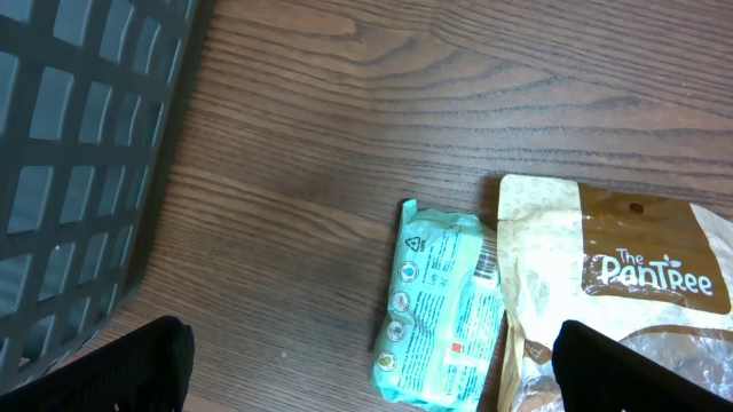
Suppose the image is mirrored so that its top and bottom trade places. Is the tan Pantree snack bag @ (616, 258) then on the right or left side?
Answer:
right
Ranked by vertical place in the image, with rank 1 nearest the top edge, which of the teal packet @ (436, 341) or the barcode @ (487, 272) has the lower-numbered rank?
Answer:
the barcode
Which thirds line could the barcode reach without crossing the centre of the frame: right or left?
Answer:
right
